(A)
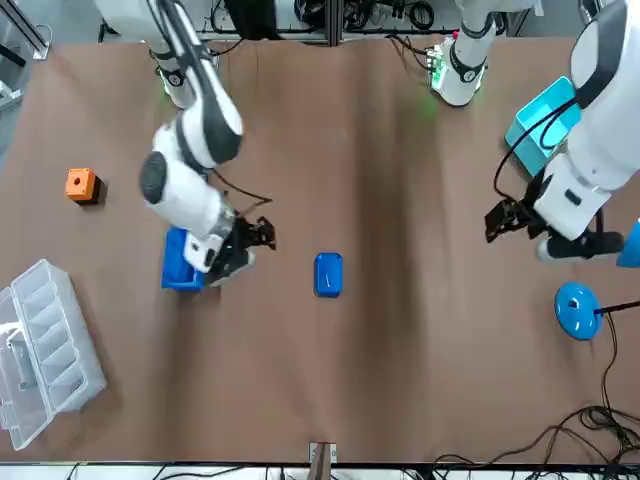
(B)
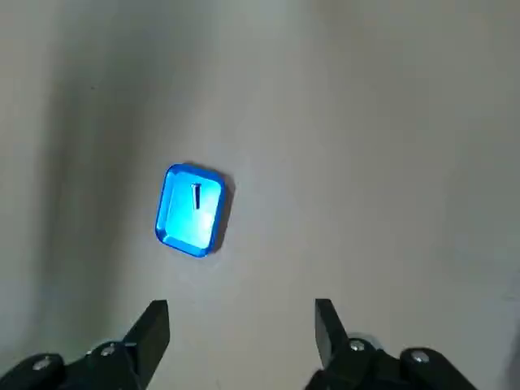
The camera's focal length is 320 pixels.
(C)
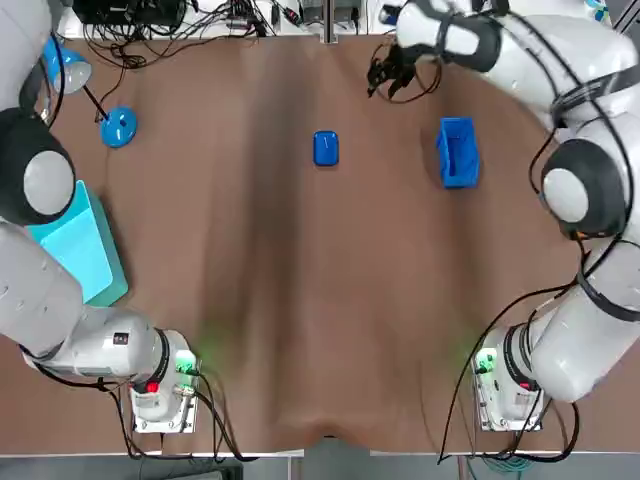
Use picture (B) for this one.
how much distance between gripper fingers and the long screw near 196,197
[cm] Roughly 25.7 cm
